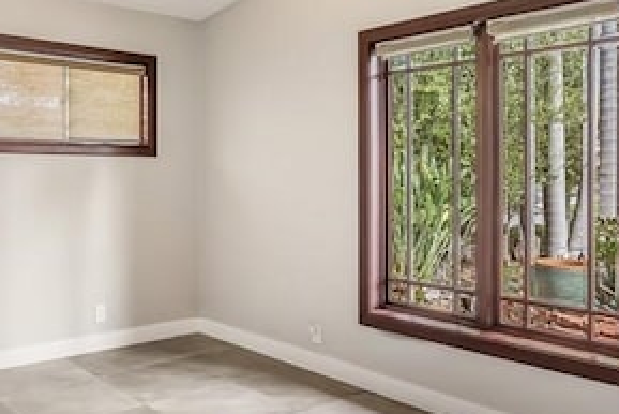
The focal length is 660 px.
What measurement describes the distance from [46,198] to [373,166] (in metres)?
2.40

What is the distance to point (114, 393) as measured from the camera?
408 centimetres

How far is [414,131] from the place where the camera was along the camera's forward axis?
13.8ft

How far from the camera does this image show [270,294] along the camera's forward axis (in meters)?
5.02

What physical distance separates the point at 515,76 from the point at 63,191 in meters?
3.23

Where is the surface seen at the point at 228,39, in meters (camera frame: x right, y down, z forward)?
(-0.69, -1.39, 5.34)

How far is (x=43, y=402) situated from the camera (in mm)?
3886

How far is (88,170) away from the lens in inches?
194

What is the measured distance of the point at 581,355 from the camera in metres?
3.40

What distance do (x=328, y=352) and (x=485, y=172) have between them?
1.67 metres

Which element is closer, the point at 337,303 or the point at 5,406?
the point at 5,406

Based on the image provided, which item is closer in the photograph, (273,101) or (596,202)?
(596,202)

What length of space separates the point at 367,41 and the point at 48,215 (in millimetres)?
2612

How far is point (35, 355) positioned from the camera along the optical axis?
15.3ft

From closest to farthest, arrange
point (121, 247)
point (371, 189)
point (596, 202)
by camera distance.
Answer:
point (596, 202)
point (371, 189)
point (121, 247)

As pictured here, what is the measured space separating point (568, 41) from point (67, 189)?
3497 mm

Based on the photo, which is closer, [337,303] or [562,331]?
[562,331]

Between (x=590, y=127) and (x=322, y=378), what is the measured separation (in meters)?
2.31

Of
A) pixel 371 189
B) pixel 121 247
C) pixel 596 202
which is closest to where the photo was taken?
pixel 596 202

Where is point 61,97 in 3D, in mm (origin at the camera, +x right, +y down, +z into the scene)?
(-1887, -827, 4754)

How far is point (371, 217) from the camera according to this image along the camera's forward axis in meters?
4.31

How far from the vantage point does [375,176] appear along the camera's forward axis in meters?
4.31

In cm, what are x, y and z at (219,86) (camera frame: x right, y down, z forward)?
(-78, -102, 545)
